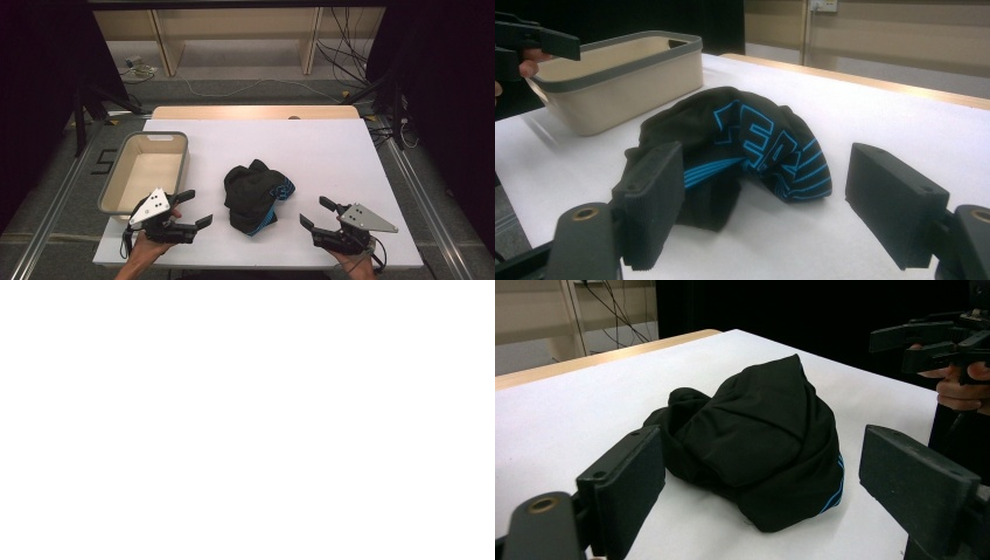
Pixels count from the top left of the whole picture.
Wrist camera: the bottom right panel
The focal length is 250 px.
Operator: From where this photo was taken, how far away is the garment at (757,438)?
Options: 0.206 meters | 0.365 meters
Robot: 0.206 meters
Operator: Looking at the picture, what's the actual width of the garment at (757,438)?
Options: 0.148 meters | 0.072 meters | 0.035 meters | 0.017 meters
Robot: 0.148 meters
